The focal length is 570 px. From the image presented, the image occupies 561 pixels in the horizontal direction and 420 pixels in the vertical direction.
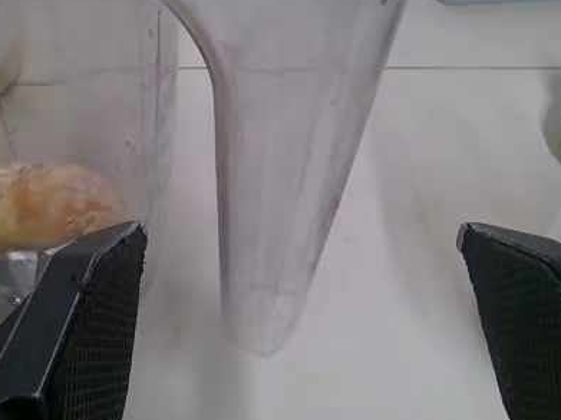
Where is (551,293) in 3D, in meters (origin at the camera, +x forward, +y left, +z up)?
(0.077, -0.035, -0.011)

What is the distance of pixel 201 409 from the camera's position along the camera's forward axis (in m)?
0.192

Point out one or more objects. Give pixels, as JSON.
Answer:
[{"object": "orange segment", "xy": [36, 205]}, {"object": "jar handle", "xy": [280, 144]}]

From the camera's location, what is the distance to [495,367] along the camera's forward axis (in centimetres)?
9.5

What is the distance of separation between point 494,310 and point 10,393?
7.3 centimetres

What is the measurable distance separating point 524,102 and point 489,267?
0.262 metres

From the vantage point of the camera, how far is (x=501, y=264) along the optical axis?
9.2 centimetres

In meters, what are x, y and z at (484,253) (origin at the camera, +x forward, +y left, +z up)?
(0.099, -0.034, -0.007)

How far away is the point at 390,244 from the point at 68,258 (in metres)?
0.196

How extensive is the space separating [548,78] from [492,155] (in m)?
0.084

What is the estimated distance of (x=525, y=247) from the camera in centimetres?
8.7

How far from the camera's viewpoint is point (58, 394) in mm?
58

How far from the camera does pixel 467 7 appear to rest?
39.1 cm

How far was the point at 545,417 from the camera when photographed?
3.09 inches

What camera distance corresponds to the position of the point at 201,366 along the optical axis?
200 mm
